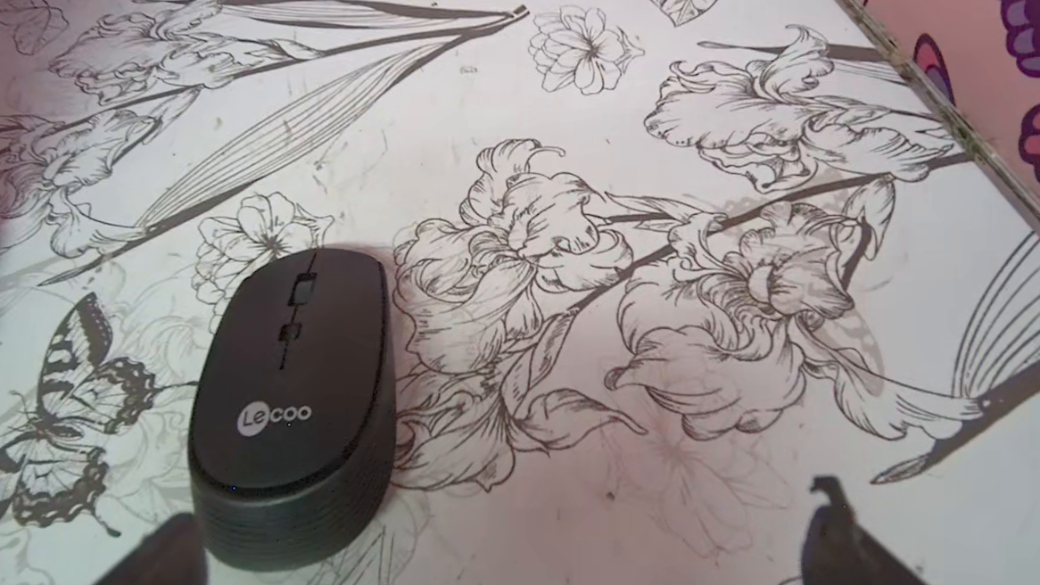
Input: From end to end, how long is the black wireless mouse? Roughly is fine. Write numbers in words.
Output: nine centimetres
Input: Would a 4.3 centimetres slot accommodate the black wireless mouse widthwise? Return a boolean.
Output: false
